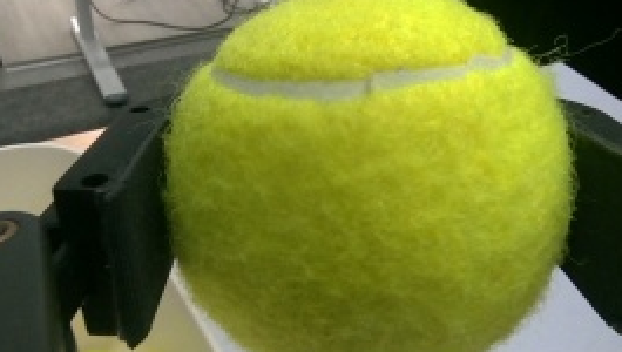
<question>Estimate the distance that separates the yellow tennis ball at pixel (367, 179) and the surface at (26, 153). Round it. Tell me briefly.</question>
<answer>From the yellow tennis ball at pixel (367, 179) to the surface at (26, 153) it is 0.20 m.</answer>
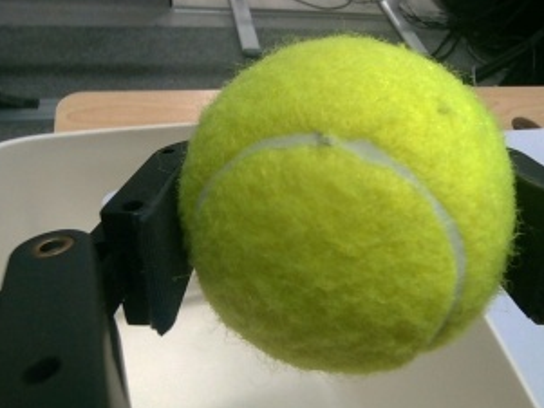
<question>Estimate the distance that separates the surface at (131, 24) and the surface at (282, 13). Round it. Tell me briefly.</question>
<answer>From the surface at (131, 24) to the surface at (282, 13) it is 0.66 m.</answer>
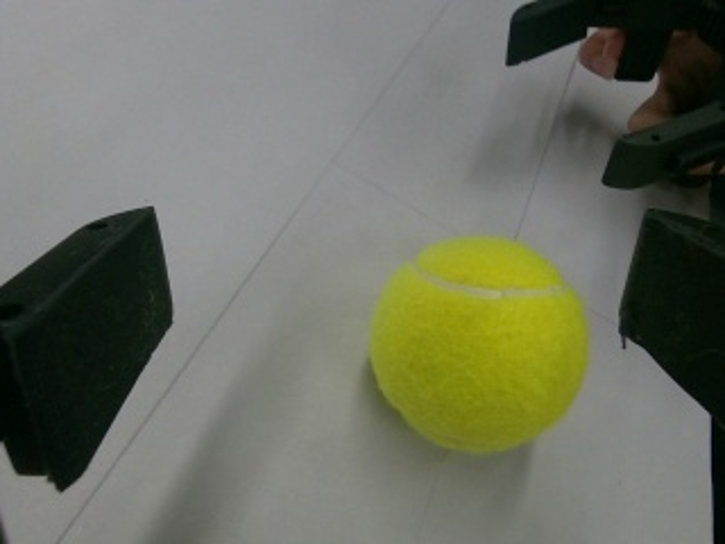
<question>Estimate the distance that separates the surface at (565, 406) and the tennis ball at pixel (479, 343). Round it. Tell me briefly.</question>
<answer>From the surface at (565, 406) to the tennis ball at pixel (479, 343) it is 0.04 m.</answer>
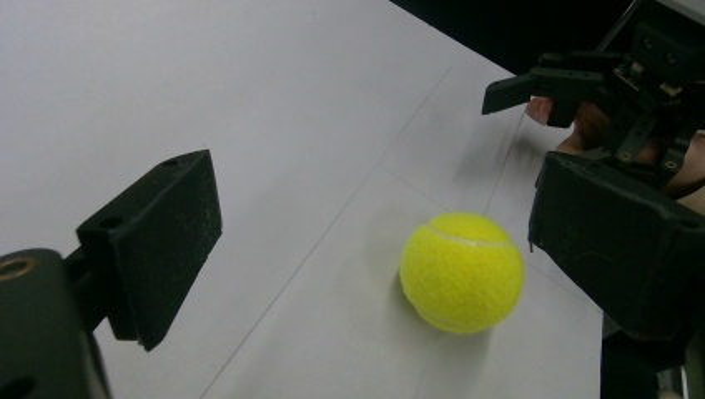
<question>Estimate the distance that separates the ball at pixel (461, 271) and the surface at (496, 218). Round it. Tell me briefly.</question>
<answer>From the ball at pixel (461, 271) to the surface at (496, 218) it is 0.13 m.</answer>
